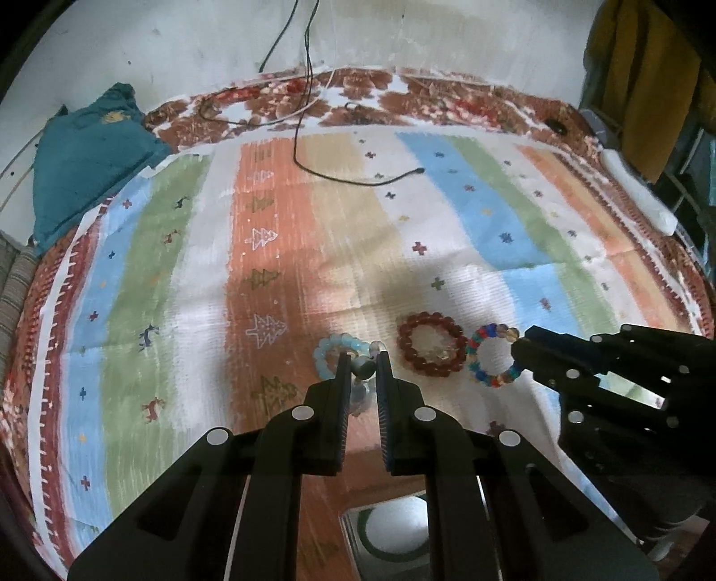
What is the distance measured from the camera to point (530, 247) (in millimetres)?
346

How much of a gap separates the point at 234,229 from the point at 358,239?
16.3 cm

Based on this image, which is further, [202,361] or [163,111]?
[163,111]

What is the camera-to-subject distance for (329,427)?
0.242 ft

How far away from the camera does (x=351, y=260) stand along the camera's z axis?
0.311 m

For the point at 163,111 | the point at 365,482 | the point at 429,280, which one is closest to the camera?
the point at 365,482

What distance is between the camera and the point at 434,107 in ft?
1.982

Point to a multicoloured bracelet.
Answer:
(492, 357)

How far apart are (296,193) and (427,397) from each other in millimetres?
315

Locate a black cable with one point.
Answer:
(358,183)

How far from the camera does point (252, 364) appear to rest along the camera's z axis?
0.235 meters

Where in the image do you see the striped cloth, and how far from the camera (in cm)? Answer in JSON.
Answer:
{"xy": [469, 214], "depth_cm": 37.3}

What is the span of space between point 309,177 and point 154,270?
265 millimetres

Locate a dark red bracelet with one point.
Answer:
[431, 343]

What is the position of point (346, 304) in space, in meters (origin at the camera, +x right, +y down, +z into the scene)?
(-0.017, 0.010, 0.281)

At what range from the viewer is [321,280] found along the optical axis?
0.293 metres

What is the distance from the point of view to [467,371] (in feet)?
0.817

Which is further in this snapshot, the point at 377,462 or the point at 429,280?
the point at 429,280

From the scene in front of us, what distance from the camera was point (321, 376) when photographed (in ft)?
0.782

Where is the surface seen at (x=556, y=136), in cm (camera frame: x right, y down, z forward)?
(66.6, -54.1, 64.9)

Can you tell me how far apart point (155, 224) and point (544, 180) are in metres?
0.765
